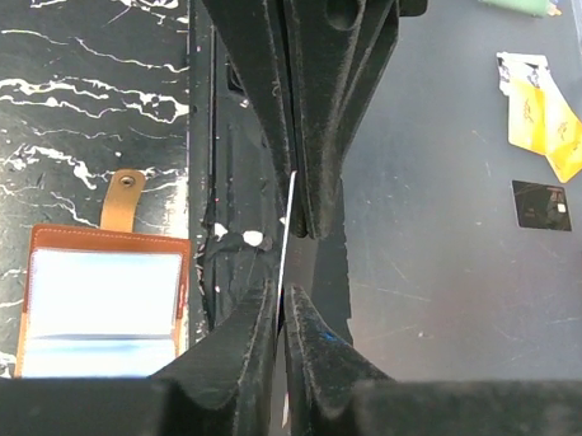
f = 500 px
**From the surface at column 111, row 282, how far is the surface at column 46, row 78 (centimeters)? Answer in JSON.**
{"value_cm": 16.5}

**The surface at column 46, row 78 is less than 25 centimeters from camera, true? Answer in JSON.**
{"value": false}

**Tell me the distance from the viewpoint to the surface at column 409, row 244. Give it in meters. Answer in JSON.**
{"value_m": 0.469}

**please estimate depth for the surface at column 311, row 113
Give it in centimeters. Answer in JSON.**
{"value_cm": 13.9}

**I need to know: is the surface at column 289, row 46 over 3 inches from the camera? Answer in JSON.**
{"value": true}

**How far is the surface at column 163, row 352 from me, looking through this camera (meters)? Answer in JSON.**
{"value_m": 0.343}

